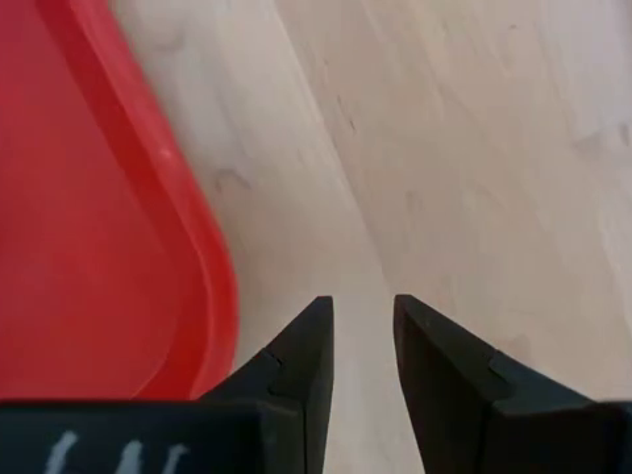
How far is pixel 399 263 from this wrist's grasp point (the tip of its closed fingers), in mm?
67

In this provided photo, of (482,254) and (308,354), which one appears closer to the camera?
(308,354)

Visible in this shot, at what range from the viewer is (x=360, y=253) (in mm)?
169

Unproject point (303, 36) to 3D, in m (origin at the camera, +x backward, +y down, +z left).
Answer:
(-0.158, -0.075, 0.005)

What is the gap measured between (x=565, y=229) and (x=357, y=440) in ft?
0.41

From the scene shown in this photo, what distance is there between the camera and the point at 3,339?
15.0 cm

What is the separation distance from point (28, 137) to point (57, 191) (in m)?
0.02

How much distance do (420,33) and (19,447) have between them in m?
0.17

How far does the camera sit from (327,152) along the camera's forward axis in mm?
163

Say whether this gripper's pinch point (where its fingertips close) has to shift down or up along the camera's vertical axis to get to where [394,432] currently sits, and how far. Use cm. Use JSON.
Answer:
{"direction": "down", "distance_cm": 6.3}

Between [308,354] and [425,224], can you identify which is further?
[425,224]

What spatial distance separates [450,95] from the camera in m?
0.17

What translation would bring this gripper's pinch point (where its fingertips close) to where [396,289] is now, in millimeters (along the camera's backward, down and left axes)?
(-63, 2, -21)

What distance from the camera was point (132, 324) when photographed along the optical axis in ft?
0.51

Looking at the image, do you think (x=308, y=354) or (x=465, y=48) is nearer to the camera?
(x=308, y=354)

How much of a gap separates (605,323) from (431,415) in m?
0.15

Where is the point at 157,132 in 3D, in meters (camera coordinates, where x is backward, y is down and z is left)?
(-0.141, -0.034, 0.052)

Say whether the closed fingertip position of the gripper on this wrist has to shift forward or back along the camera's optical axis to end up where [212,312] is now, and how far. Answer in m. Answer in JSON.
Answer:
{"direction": "forward", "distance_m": 0.036}

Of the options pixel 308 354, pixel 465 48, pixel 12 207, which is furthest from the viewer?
pixel 465 48

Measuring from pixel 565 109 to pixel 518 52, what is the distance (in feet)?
0.10

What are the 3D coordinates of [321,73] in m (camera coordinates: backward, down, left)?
(-0.161, -0.062, -0.002)

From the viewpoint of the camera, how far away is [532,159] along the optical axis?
17.6cm

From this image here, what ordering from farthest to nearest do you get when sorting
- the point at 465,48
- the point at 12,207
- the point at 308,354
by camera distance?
the point at 465,48 → the point at 12,207 → the point at 308,354

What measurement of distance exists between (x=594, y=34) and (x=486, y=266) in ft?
0.35

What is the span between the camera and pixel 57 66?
0.474 feet

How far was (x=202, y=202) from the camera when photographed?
15.1 cm

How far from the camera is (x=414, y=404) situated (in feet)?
0.29
